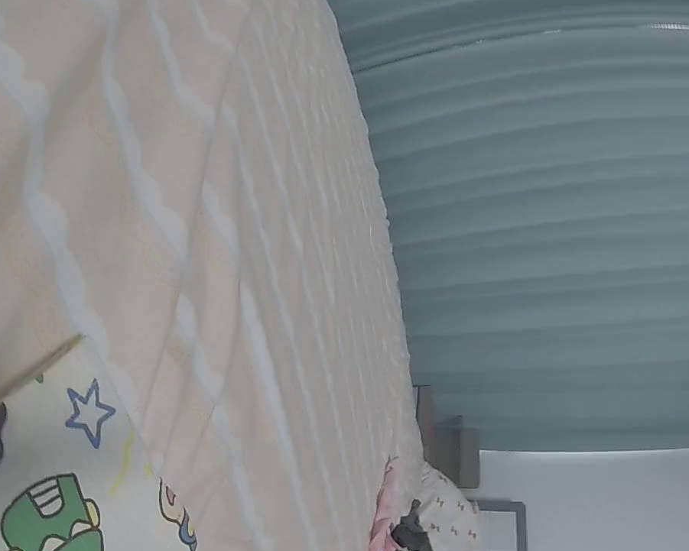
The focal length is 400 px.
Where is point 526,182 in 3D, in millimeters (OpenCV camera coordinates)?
(597, -310, 1329)

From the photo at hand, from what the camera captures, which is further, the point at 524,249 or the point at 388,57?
the point at 524,249

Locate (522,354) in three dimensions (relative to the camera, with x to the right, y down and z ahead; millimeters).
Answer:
(727, 283, 1606)

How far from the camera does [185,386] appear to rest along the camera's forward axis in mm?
214

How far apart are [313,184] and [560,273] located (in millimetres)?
1206

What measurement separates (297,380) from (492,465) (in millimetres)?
1757

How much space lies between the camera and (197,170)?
260 millimetres

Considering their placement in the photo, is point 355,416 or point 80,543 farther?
point 355,416

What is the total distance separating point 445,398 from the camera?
186.3cm

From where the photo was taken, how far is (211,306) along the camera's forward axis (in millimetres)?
258

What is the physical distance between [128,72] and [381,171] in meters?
1.221

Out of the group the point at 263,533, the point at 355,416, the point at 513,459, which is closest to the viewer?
the point at 263,533

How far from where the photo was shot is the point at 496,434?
6.037ft

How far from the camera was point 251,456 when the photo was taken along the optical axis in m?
0.283

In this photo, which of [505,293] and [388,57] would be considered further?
[505,293]

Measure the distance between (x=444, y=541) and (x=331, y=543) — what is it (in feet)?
3.308

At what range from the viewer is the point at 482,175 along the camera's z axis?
4.412 feet

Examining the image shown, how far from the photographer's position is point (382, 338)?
0.900 metres

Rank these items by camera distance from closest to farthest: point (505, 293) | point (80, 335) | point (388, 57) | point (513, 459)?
1. point (80, 335)
2. point (388, 57)
3. point (505, 293)
4. point (513, 459)

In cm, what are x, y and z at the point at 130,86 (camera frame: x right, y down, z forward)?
(-11.7, -12.0, 21.0)

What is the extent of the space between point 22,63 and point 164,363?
0.171 metres

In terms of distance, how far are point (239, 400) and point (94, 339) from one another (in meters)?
0.146

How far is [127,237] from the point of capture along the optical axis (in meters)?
0.186
